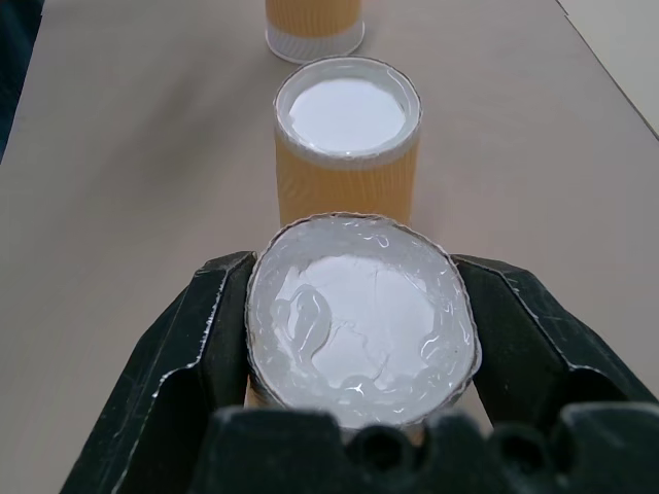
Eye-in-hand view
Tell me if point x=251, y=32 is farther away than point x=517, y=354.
Yep

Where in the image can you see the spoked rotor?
No spoked rotor in view

